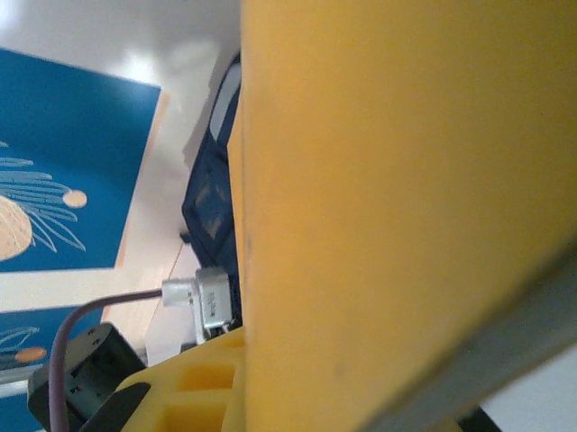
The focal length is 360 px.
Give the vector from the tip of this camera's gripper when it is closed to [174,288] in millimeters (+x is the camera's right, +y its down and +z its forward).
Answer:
(-98, 28, 209)

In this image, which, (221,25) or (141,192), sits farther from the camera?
(141,192)

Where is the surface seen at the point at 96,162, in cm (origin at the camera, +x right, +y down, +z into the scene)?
(-29.9, -8.5, 55.4)

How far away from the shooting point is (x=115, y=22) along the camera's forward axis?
43.1 centimetres

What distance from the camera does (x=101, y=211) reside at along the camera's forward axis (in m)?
0.623

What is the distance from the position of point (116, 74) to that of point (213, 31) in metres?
0.143

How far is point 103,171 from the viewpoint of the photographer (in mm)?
568

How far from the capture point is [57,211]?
1.921ft

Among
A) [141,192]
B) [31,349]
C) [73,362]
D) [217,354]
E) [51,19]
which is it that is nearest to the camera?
[217,354]

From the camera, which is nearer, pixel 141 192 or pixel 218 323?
pixel 218 323

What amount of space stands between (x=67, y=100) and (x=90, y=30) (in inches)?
3.97

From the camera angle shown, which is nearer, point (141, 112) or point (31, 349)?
point (141, 112)

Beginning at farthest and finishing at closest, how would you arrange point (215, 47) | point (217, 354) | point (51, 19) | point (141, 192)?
point (141, 192), point (215, 47), point (51, 19), point (217, 354)

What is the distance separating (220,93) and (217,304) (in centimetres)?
31.3

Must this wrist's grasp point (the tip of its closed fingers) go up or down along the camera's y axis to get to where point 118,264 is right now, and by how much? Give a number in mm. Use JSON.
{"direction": "down", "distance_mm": 66}

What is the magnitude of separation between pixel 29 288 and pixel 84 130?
37.6cm

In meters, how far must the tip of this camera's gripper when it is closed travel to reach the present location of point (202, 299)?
0.202

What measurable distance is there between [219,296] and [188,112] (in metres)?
0.368

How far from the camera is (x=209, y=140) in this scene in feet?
1.671

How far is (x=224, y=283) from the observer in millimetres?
289

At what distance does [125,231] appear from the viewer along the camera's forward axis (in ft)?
2.226

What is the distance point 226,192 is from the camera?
478mm

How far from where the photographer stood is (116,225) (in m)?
0.659

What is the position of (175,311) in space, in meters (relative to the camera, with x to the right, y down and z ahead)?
(-0.247, 0.213, 0.784)

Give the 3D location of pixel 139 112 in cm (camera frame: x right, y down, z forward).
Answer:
(-21.9, -15.5, 52.4)

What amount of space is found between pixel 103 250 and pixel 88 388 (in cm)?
49.0

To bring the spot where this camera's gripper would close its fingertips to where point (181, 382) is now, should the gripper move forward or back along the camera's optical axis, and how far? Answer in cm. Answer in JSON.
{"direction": "back", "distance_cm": 3.0}
